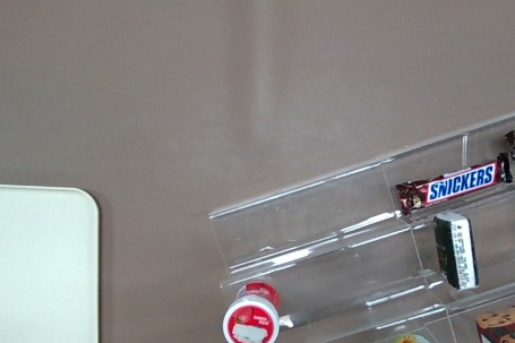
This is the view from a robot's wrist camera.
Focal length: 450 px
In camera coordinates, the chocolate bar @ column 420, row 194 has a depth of 49.9 cm.
